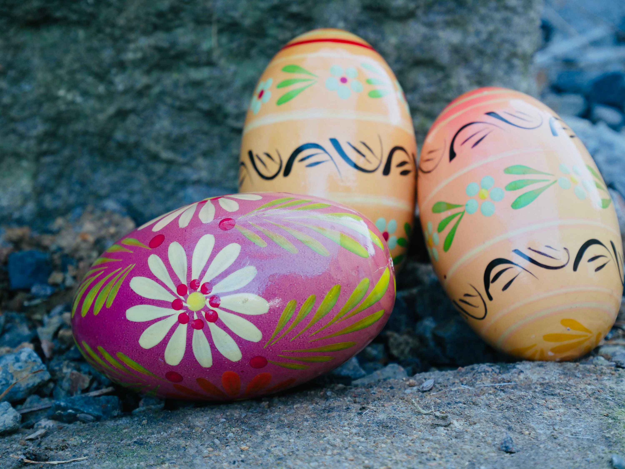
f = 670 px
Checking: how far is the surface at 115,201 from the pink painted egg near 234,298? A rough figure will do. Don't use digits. ten centimetres
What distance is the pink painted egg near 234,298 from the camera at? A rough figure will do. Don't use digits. twelve centimetres
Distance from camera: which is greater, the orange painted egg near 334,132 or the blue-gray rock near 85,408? the orange painted egg
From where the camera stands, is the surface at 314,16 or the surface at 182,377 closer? the surface at 182,377
